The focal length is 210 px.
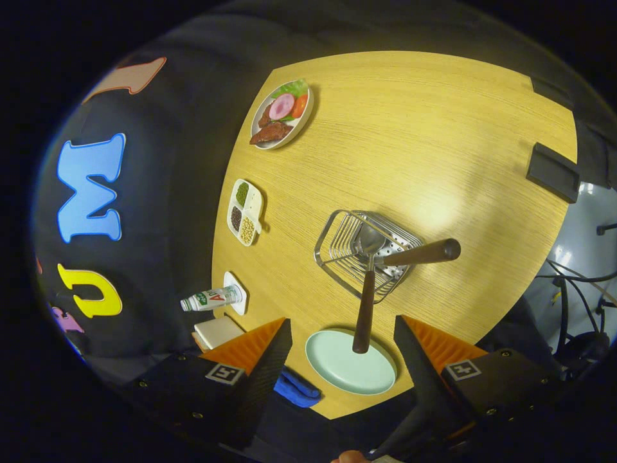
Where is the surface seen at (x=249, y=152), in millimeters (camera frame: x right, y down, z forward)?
(-182, -264, 562)

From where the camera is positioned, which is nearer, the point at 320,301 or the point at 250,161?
the point at 320,301

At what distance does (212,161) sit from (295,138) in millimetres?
354

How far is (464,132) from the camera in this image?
0.638 feet

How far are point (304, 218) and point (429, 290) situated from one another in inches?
10.40

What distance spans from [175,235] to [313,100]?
25.29 inches

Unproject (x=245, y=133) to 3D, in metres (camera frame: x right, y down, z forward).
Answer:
(-0.216, -0.358, 0.591)

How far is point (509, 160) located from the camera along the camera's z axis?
0.15m

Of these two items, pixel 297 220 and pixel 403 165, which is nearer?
pixel 403 165

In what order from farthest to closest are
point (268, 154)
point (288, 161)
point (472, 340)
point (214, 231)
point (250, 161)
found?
point (214, 231)
point (250, 161)
point (268, 154)
point (288, 161)
point (472, 340)

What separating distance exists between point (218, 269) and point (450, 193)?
0.78 m

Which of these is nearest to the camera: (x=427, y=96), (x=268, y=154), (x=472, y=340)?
(x=472, y=340)

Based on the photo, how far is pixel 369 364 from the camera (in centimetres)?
30.2

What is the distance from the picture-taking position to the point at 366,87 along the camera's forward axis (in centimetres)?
29.4

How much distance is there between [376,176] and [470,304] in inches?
9.89

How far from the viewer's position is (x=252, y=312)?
0.59m

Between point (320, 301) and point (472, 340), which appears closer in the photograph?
point (472, 340)

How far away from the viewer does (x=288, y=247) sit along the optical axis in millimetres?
438

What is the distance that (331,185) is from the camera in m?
0.35

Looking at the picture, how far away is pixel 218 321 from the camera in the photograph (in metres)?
0.67

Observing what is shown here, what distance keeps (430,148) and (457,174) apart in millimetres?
58

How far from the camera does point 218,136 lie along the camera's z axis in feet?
1.91

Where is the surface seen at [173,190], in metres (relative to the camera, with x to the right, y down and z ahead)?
(-0.443, -0.152, 0.571)
